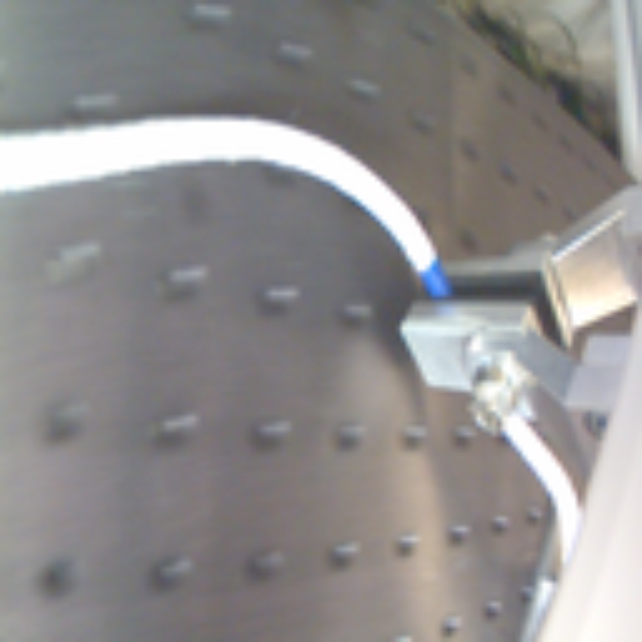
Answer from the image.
[request] what is distance of the surface at 463,147 to the camera
(Unit: inches) Number only.
[reply] 6.8
[request] what is distance of the surface at 62,328 to the camera
(Unit: inches) Number only.
[reply] 3.8
[request] what is distance of the surface at 428,418 to the camera
(Unit: inches) Number only.
[reply] 6.2
[request] what is distance of the surface at 283,338 to the camera
(Unit: inches) Number only.
[reply] 5.0
